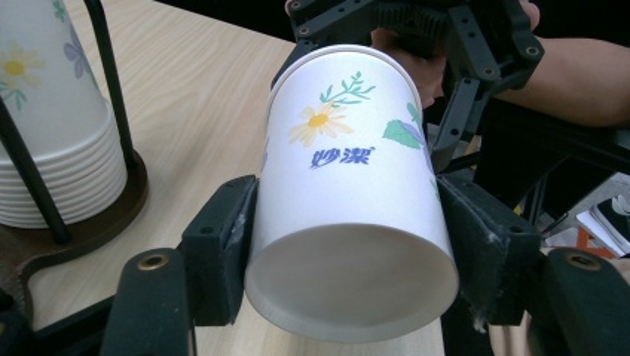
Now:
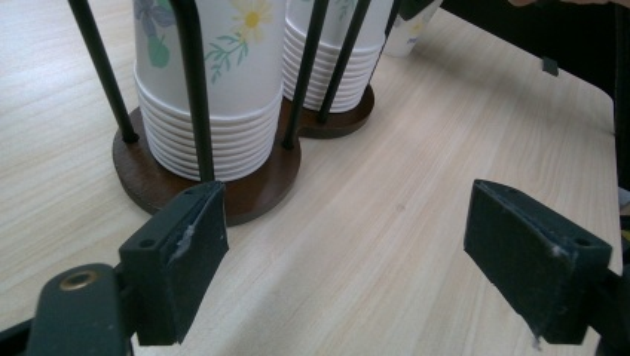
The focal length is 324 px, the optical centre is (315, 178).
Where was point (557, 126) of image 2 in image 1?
hidden
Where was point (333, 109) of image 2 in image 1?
[79, 216]
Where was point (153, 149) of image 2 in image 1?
out of view
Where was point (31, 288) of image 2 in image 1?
out of view
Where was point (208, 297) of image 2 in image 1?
out of view
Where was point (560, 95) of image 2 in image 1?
hidden
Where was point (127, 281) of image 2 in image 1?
on the gripper
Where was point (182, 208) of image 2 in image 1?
on the gripper
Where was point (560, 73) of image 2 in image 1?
hidden
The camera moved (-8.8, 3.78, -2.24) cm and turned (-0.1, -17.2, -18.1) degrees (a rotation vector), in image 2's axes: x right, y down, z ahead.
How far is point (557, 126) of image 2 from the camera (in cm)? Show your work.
In image 1: hidden, so can't triangulate
Estimated depth ≈ 34.0 cm
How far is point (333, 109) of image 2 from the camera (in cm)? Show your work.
In image 1: (79, 216)
Lens distortion: small
Without the rotation = (79, 216) rotated by (0.1, 17.2, 18.1) degrees = (203, 160)
Disparity in x = 203 − 333 = -130 px
Pixels from centre = 203 − 315 = -112 px
Depth = (focal length × move right − pixels from centre × move ahead) / disparity = (324 × (-8.8) − (-112) × (-2.24)) / (-130) = (-2851.2 − 250.88) / (-130) = -3102.08 / (-130) = 23.9 cm
